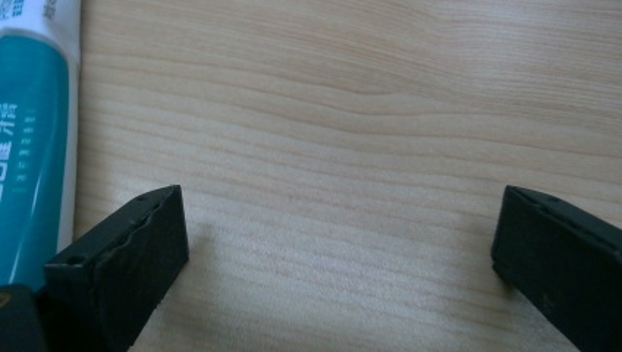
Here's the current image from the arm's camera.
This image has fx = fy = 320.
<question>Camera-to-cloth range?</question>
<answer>no cloth in this image</answer>
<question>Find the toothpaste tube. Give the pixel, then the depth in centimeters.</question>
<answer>x=34, y=138, 9.3 centimetres</answer>
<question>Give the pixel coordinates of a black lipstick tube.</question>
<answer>no black lipstick tube in view</answer>
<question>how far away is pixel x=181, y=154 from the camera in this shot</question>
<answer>approx. 11.3 centimetres</answer>
